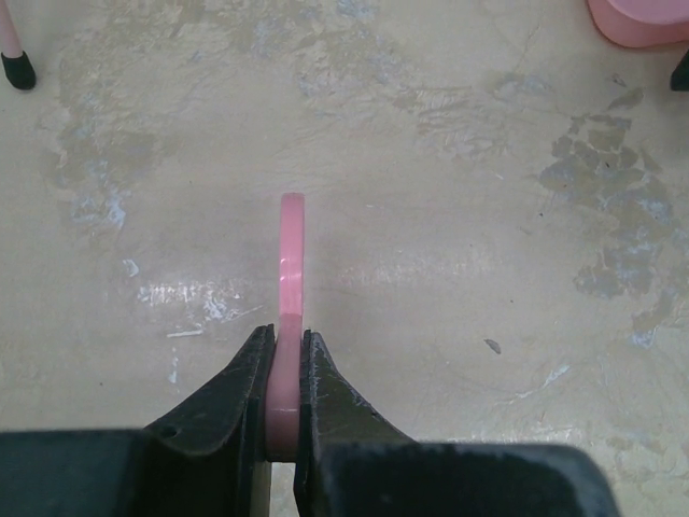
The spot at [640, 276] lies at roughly 14.3 inches from the camera.
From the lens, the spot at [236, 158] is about 14.0 inches away.
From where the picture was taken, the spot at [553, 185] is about 14.5 inches away.
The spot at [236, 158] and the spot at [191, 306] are 4.7 inches apart.
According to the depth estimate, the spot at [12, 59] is 12.9 inches from the camera.
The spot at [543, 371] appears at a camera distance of 13.7 inches.
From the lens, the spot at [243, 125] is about 14.1 inches away.
